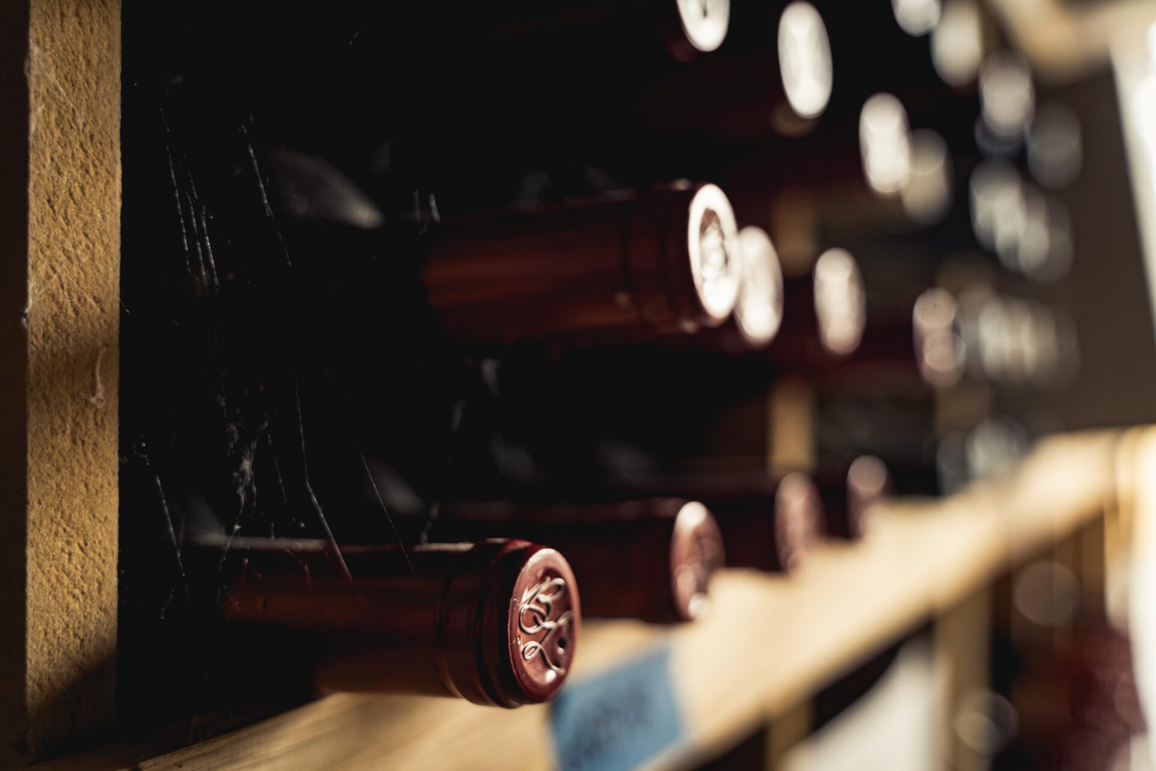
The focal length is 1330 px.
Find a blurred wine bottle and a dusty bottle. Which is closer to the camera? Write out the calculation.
Blurred wine bottle: at (590, 267), depth ≈ 25.4 cm
Dusty bottle: at (615, 549), depth ≈ 30.0 cm
Compare the depths: 25.4 < 30.0
Closer to the camera: blurred wine bottle
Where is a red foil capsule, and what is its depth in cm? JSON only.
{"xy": [422, 615], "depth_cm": 23.0}
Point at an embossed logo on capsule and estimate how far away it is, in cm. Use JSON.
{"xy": [542, 620], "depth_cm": 23.2}
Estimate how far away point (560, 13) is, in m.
0.303
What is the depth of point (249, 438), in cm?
24.5
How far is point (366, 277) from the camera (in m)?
0.275
